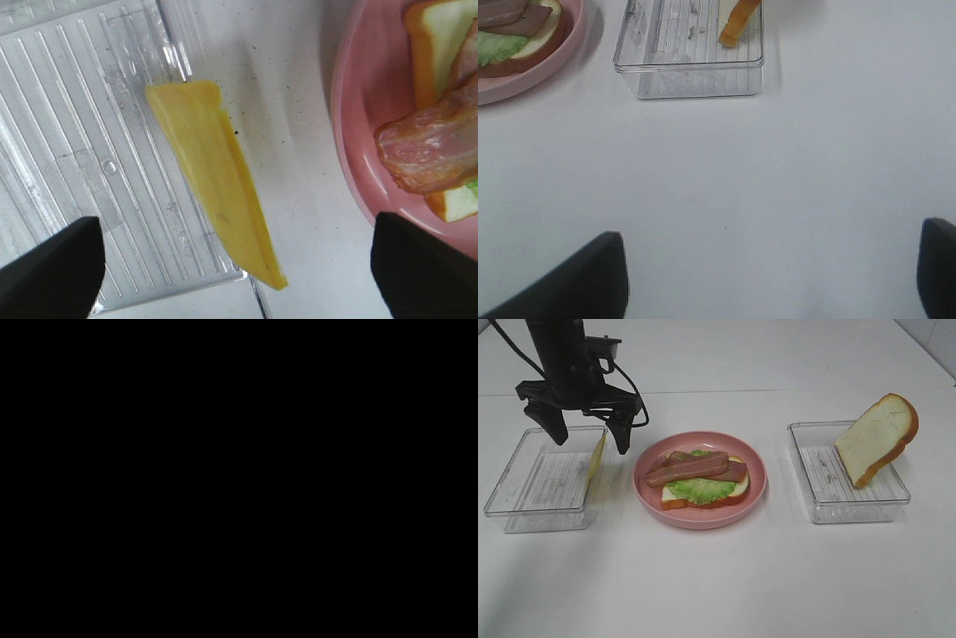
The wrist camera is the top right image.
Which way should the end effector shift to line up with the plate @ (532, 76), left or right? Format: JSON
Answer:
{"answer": "left"}
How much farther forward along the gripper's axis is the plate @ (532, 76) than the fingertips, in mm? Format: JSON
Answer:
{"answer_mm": 321}
